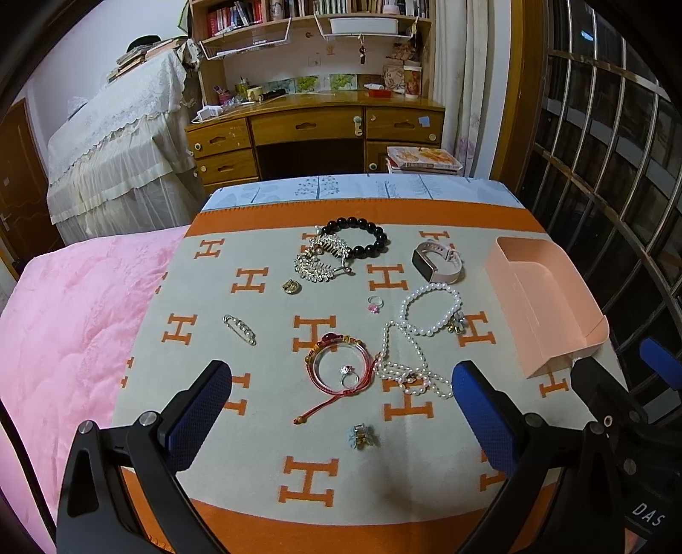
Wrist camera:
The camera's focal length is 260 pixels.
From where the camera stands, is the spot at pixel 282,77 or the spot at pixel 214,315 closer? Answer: spot at pixel 214,315
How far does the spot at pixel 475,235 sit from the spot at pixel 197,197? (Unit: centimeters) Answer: 139.4
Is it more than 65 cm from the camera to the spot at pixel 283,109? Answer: yes
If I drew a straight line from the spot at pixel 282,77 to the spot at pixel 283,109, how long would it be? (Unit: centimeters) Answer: 57.0
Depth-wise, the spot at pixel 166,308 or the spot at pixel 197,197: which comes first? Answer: spot at pixel 166,308
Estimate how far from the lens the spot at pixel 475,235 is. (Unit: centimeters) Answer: 36.7
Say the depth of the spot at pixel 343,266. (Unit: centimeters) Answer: 32.7
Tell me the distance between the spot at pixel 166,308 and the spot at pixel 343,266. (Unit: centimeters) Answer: 25.0
